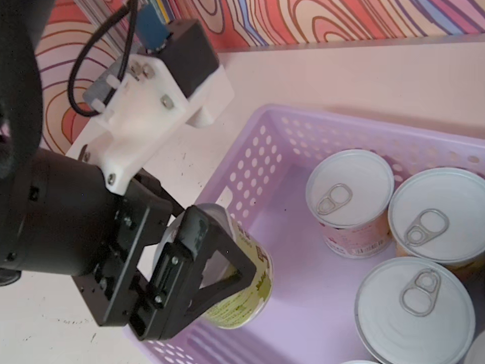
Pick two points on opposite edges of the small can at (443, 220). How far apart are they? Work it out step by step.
Real size: about 7.4 cm
Edges: (429, 259), (463, 170)
Size in pixels = sqrt((463 - 429)^2 + (259 - 170)^2) = 95 px
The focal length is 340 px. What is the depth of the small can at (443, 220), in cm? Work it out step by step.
Distance = focal length * real size / size in pixels = 340 * 7.4 / 95 = 26.5 cm
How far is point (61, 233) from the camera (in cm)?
16.2
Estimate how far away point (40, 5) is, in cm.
11.1
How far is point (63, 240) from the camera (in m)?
0.16
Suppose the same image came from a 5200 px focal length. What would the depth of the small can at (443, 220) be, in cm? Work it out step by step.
Distance = focal length * real size / size in pixels = 5200 * 7.4 / 95 = 405.1 cm
